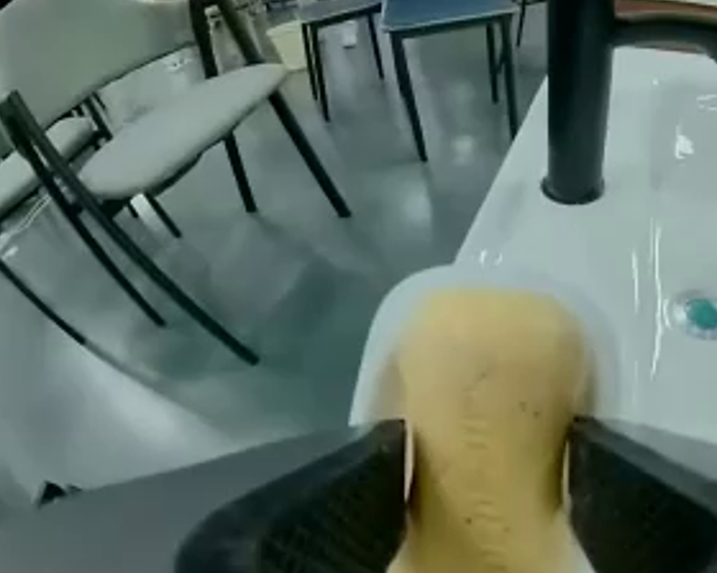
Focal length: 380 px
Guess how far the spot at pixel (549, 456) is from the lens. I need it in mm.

approximately 99 millimetres

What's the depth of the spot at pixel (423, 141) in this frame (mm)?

approximately 1123 millimetres

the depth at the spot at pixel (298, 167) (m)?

approximately 1.348 metres

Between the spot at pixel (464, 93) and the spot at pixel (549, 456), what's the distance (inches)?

approximately 62.7 inches

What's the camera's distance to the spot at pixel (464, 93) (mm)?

approximately 1406 millimetres

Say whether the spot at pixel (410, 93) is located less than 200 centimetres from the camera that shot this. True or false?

true

